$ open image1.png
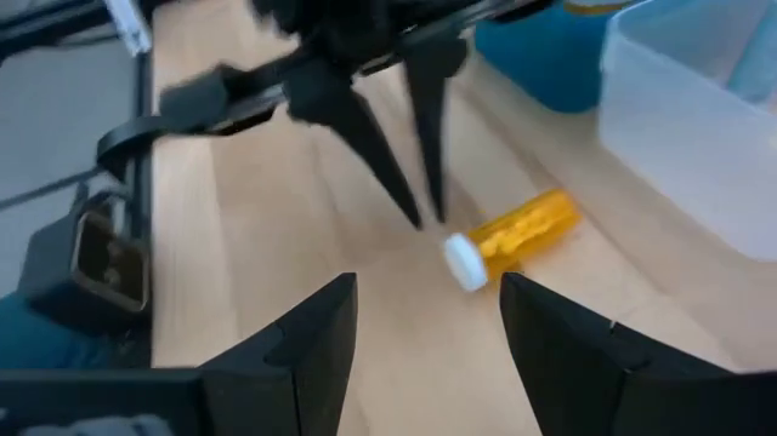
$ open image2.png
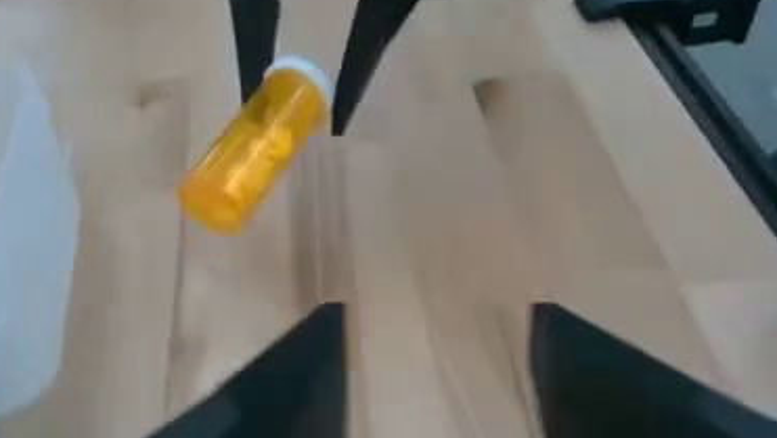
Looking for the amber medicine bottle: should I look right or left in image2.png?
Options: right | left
left

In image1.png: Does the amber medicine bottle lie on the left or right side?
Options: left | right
right

